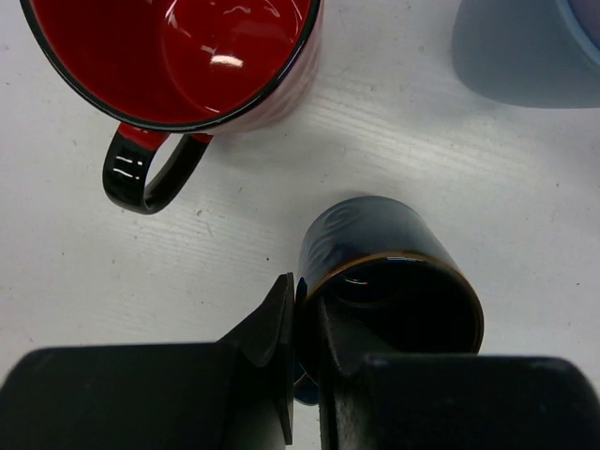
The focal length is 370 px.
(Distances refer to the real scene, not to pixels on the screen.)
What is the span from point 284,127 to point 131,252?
4.40 inches

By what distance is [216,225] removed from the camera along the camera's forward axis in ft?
0.667

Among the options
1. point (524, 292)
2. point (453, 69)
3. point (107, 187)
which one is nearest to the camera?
point (107, 187)

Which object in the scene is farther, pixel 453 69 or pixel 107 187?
pixel 453 69

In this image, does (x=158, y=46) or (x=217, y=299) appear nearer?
(x=158, y=46)

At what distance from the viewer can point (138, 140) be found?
118 mm

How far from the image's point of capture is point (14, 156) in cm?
20.1

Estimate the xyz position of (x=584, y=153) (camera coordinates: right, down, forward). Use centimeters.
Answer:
(14.1, -3.9, 18.5)

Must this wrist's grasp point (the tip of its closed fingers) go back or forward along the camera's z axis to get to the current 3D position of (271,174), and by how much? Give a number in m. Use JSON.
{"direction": "forward", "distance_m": 0.046}

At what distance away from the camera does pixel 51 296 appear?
0.219 meters

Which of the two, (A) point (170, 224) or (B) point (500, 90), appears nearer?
(B) point (500, 90)

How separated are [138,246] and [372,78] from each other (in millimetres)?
156

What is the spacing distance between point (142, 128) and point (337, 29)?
11.5 cm

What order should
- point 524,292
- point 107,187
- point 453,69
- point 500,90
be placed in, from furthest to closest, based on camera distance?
point 524,292
point 453,69
point 500,90
point 107,187

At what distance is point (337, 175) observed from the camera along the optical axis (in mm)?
194

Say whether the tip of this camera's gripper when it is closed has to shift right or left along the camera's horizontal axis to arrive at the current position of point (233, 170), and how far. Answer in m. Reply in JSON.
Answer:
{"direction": "left", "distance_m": 0.038}

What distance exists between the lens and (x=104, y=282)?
0.704 feet

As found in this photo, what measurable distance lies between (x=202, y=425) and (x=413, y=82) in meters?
0.184

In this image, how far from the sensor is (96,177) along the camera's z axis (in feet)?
0.660

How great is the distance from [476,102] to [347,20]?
0.248 feet

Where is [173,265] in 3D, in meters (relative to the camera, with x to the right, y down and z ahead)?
(-0.076, 0.020, 0.210)

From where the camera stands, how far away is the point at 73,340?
22.5 cm

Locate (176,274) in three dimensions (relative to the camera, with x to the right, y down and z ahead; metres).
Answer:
(-0.075, 0.025, 0.211)

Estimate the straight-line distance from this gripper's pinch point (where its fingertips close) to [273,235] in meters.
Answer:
0.058

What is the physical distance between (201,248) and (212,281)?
2.0 centimetres

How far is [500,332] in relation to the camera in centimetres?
20.8

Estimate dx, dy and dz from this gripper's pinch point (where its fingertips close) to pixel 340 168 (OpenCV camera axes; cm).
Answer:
(1.9, -5.1, 4.3)
